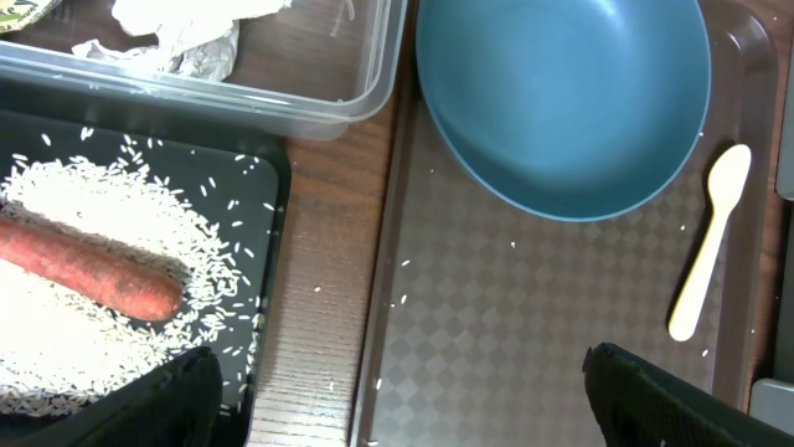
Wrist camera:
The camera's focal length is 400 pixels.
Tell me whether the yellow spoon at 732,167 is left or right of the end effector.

Right

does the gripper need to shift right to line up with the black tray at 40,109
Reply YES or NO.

NO

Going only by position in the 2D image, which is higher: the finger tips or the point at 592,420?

The finger tips

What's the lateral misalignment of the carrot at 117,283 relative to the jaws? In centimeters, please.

Left 14.9 centimeters

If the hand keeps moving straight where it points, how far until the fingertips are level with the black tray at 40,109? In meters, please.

~0.159 meters

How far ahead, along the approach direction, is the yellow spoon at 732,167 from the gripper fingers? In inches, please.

~9.2 inches

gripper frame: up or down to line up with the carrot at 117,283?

Down

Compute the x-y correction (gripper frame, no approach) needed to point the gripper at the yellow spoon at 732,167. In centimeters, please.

Right 26.4 centimeters, down 2.6 centimeters

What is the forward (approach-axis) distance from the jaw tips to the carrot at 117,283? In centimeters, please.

~10.5 centimeters

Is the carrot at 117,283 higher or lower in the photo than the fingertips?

Higher

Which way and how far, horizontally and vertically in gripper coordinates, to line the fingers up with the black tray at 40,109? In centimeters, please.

Left 20.3 centimeters, up 3.1 centimeters

